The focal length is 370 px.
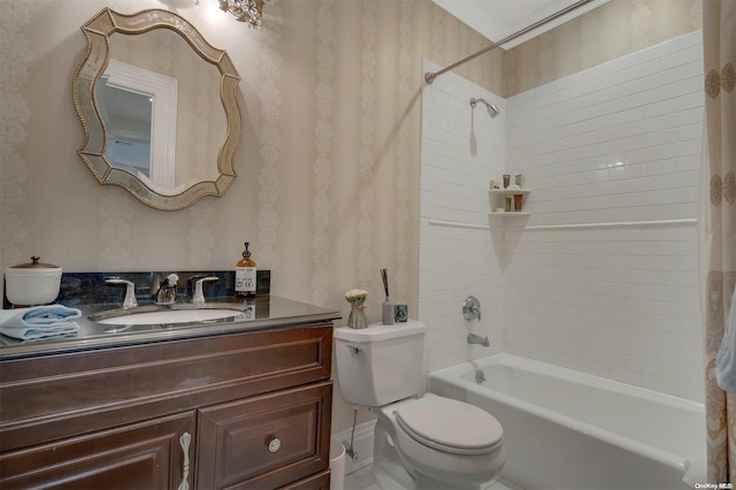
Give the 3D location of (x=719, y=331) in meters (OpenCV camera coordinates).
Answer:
(1.06, 0.26, 1.11)

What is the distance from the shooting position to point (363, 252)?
200 centimetres

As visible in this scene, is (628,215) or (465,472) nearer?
(465,472)

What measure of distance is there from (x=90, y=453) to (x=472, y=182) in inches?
94.8

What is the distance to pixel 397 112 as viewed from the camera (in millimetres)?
2180

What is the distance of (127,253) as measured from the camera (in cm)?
133

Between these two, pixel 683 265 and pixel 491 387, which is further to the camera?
pixel 491 387

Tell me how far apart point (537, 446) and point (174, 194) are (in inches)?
76.5

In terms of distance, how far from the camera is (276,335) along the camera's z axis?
108 cm

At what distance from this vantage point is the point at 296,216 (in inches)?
68.9

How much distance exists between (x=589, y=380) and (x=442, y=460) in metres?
1.37

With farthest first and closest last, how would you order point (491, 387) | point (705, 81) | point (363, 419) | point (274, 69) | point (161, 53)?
point (491, 387) > point (363, 419) > point (274, 69) > point (161, 53) > point (705, 81)

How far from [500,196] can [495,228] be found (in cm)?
24

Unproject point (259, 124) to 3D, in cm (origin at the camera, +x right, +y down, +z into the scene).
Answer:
(-49, -54, 164)

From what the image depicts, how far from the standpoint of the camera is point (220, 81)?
1.53 metres

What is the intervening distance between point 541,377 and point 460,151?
1.57m

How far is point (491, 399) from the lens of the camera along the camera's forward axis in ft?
6.23

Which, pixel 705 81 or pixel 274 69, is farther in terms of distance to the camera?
pixel 274 69

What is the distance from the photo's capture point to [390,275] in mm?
2125

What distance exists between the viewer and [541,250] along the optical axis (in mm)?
2559

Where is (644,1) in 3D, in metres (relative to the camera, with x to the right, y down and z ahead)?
(1.62, -1.43, 2.16)

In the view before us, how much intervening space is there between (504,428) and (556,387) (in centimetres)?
65

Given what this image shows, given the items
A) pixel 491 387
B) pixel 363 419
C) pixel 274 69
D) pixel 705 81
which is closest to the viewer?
pixel 705 81
